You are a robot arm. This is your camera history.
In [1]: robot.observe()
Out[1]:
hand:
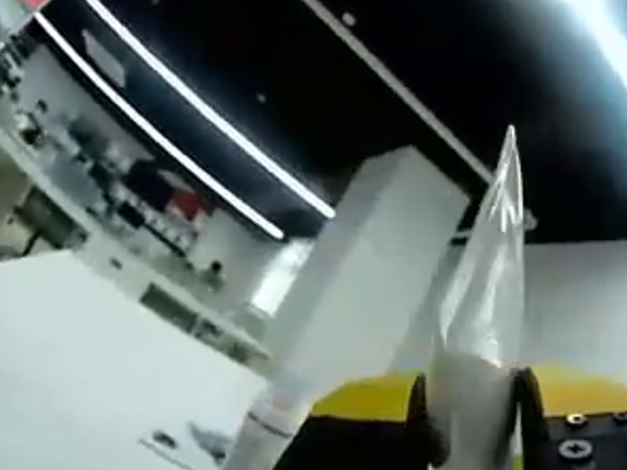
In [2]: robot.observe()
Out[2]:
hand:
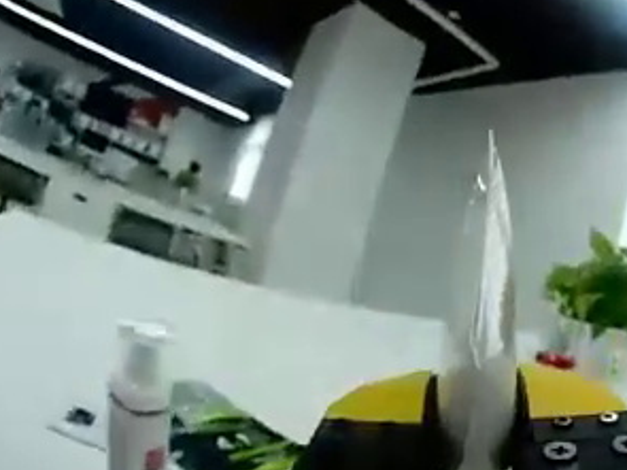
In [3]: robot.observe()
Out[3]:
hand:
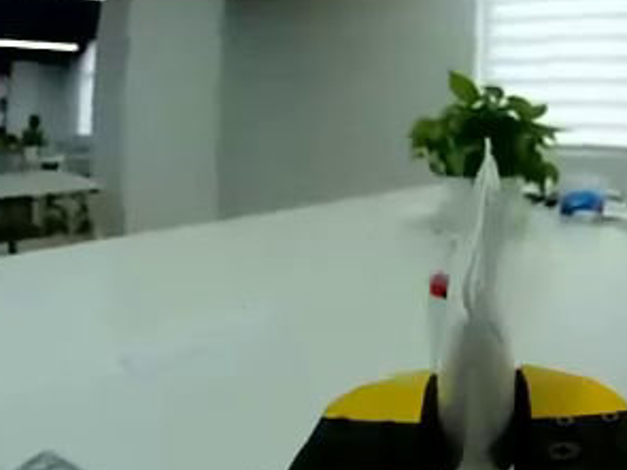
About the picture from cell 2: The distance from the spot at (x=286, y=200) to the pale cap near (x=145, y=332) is 2.74 m.
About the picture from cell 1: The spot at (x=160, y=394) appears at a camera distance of 0.47 m.
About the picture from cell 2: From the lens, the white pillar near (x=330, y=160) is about 3.04 m away.
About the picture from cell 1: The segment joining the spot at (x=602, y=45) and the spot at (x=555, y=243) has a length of 2.15 m.
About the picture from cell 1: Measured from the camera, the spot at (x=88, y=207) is 4.94 m away.
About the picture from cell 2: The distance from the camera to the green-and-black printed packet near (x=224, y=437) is 0.35 m.
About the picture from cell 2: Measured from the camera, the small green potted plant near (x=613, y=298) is 0.92 m away.
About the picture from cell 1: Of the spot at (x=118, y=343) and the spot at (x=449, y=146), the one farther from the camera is the spot at (x=449, y=146).
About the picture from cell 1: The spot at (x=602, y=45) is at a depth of 1.48 m.
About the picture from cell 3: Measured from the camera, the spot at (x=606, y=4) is 1.76 m away.
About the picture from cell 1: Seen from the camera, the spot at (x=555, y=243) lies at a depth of 3.28 m.
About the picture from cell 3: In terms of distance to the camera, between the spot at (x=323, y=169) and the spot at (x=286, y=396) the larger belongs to the spot at (x=323, y=169).
